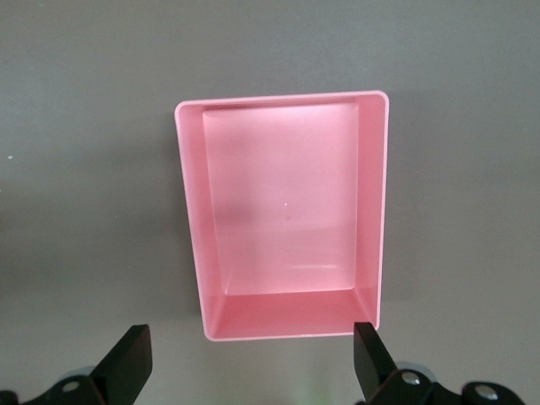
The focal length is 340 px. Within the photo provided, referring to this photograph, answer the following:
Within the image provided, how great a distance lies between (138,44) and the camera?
45.5cm

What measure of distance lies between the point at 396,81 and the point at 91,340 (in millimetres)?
643

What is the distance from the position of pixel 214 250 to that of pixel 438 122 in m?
0.375

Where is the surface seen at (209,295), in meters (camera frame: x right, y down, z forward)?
(-0.087, 0.133, 0.492)

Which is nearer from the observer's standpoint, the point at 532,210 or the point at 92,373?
the point at 92,373

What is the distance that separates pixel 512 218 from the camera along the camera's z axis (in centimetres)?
51.9

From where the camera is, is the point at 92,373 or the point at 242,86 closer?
the point at 92,373

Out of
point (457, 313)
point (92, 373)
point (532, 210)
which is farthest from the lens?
point (457, 313)

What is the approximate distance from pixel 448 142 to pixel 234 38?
33.1 centimetres

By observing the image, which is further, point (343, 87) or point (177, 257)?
point (177, 257)

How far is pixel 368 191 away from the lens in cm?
46.5

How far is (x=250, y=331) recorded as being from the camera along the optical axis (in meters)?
0.484

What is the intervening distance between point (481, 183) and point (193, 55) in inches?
17.82

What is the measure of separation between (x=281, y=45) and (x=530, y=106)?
0.357m

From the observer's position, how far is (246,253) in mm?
546

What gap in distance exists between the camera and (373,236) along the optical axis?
1.507 ft

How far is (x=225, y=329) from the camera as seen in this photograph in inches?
19.47

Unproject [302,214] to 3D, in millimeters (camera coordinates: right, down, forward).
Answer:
(50, 18, 524)

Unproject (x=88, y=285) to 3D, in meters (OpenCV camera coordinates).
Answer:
(-0.298, 0.136, 0.564)

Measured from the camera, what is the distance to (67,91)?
47.3cm

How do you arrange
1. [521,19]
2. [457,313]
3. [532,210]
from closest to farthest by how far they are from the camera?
1. [521,19]
2. [532,210]
3. [457,313]

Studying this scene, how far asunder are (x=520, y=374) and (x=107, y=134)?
0.806 m

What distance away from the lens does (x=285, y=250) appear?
542 millimetres
